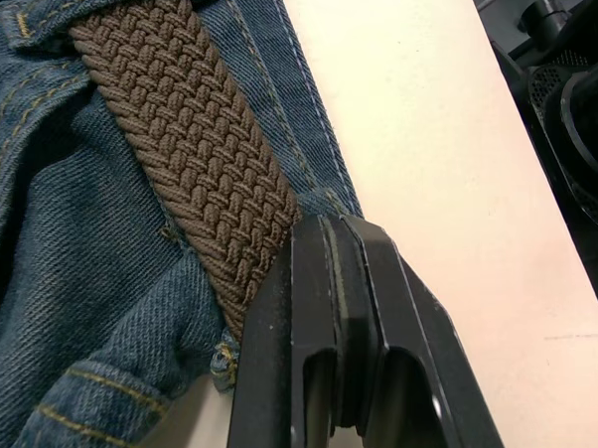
1. Please report the distance between the lens and the point at <168, 339>.
The point at <168, 339> sits 3 inches from the camera.
2. The point at <307, 77> closer than the point at <367, 331>? (Y/N)
N
3. Can you tell how far the point at <20, 392> is from the camera?
The point at <20, 392> appears at a camera distance of 3 inches.
